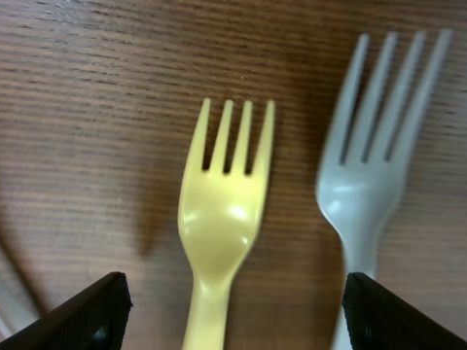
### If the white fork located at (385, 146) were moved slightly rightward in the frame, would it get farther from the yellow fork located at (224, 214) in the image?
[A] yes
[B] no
[A]

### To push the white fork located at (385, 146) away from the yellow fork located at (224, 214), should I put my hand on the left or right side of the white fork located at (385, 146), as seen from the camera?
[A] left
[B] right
[A]

